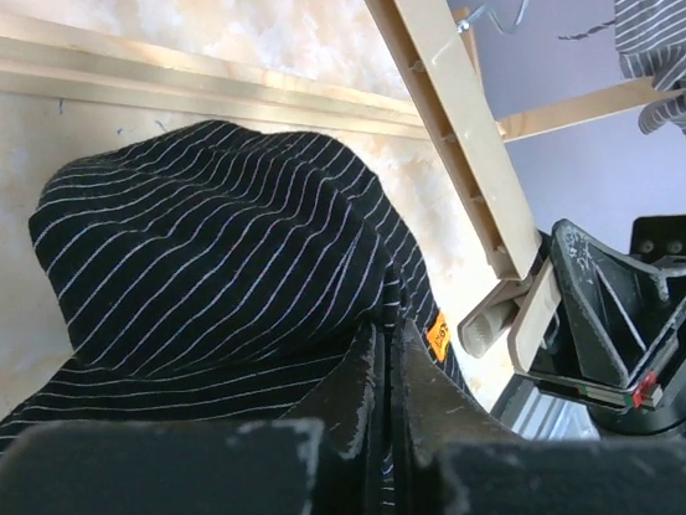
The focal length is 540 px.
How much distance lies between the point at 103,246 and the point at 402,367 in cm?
8.1

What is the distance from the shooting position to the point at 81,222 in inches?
5.47

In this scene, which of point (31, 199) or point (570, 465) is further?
point (31, 199)

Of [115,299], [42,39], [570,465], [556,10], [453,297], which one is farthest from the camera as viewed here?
[556,10]

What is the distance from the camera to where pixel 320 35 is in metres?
0.406

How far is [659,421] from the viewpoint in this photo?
260 millimetres

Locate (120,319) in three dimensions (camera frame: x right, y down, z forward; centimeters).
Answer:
(-5.5, 1.5, 13.7)

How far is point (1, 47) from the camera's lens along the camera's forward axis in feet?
0.675

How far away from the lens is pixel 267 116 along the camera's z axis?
0.344 m

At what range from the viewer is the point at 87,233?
0.137 meters

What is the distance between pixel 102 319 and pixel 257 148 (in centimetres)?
7.0

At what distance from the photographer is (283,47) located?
1.227 ft

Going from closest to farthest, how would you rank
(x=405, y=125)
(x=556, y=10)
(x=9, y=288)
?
(x=9, y=288) < (x=405, y=125) < (x=556, y=10)

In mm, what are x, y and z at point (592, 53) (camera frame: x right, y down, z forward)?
(270, -221, 559)

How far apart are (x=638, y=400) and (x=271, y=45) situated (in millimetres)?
307

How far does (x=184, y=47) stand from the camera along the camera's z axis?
1.030 ft

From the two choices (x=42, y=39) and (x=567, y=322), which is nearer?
(x=42, y=39)

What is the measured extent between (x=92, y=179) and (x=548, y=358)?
0.213m

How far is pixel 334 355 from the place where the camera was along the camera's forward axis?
0.145 meters

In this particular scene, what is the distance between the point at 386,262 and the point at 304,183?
3.4 centimetres

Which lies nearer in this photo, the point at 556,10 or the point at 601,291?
the point at 601,291

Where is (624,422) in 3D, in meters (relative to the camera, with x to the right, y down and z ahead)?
(0.146, 0.086, 0.264)
